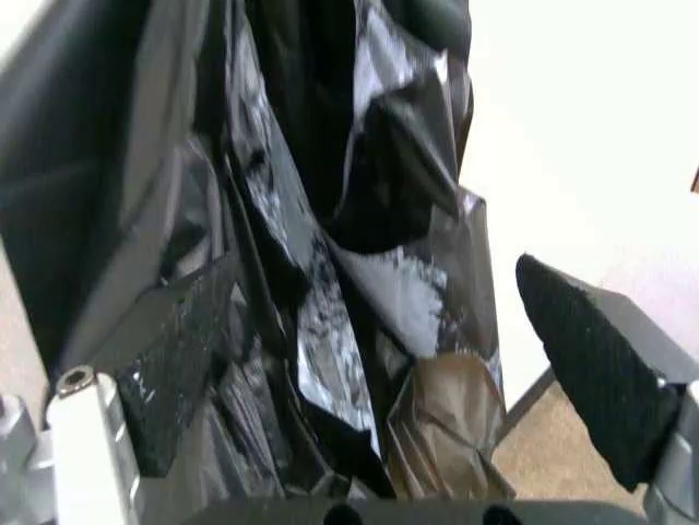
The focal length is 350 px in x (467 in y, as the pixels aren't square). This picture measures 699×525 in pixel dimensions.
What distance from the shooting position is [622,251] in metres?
0.901

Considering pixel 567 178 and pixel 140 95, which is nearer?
pixel 140 95

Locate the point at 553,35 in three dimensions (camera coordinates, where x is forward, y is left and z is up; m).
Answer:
(0.464, -0.273, 0.227)

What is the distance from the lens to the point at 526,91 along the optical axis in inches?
18.37

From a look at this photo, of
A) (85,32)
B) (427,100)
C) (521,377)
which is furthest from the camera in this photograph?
(521,377)

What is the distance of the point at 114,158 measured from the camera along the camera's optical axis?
6.54 inches

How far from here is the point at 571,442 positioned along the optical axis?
2.788 ft

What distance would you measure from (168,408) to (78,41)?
0.134 meters

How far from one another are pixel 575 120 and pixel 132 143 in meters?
0.645

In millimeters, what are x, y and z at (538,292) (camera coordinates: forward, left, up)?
(110, -60, -6)

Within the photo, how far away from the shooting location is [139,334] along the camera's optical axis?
0.262ft

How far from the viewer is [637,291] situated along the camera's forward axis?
2.961 ft

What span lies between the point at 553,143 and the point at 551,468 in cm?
56.8

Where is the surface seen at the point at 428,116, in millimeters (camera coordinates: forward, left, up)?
(195, -45, 61)

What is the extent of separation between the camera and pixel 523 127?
49.0 cm

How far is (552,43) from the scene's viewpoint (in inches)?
18.39

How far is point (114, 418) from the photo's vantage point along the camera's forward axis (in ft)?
0.215

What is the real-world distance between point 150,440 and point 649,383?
10.5 cm

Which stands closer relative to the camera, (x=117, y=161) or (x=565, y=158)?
(x=117, y=161)

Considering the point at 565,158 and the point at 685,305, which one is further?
the point at 685,305

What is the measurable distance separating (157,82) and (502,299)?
0.586 m

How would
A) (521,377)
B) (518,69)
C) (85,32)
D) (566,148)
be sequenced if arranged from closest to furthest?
(85,32), (518,69), (566,148), (521,377)

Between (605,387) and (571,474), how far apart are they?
0.902 metres
